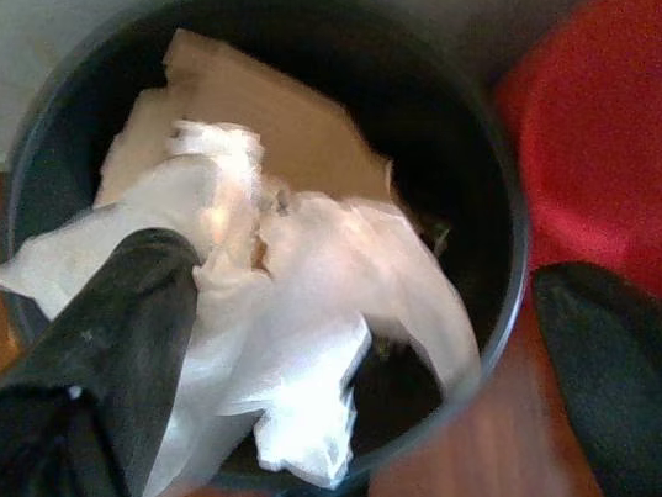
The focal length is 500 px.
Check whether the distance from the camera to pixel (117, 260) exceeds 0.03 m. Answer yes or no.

yes

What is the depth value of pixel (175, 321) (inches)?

3.3 in

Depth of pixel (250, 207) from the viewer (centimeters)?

11.2 cm

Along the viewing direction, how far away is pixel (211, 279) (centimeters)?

9.8 cm

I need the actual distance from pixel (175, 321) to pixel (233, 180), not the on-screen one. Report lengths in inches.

1.6 in

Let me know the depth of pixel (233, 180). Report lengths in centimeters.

11.2 cm

